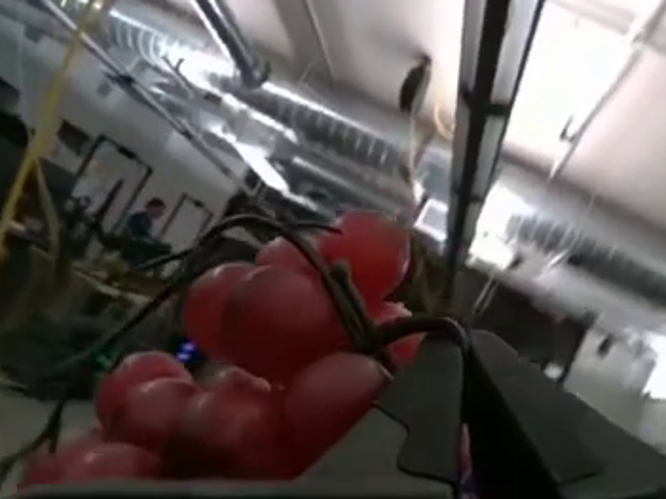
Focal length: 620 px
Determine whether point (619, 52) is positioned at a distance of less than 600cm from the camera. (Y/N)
Y
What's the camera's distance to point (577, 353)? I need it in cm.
511.9cm
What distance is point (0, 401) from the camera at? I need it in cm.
409.3cm
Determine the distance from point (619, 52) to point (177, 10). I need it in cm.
355.9cm
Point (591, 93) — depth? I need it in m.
3.384m
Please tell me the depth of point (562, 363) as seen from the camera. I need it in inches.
203.1in
